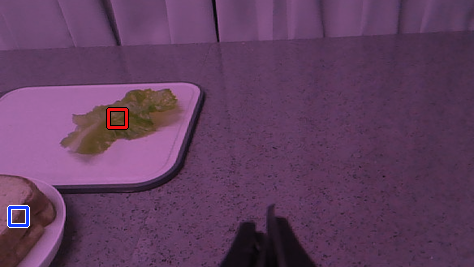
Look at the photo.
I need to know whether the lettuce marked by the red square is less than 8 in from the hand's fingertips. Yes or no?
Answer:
No.
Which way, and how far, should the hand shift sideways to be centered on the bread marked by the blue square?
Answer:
8 in left.
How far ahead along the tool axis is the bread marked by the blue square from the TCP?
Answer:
8 in.
